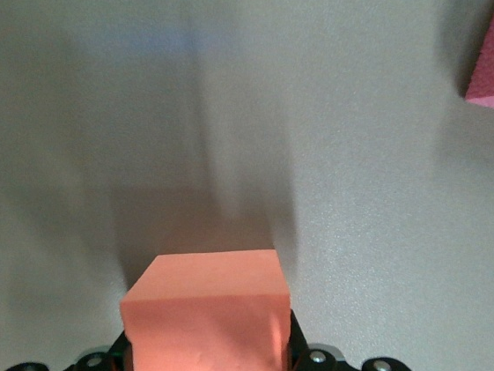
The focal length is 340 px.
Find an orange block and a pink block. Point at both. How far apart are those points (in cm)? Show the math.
Orange block: pixel (207, 315), depth ≈ 12.2 cm
Pink block: pixel (493, 88), depth ≈ 14.1 cm
Offset in the image plane ≈ 14.7 cm
Depth offset = 14.1 − 12.2 = 1.9 cm
Straight-line distance = √(offset in the image plane² + depth offset²) = √(14.7² + 1.9²) = 14.8 cm
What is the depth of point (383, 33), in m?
0.157
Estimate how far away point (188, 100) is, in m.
0.165
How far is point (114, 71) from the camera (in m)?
0.163
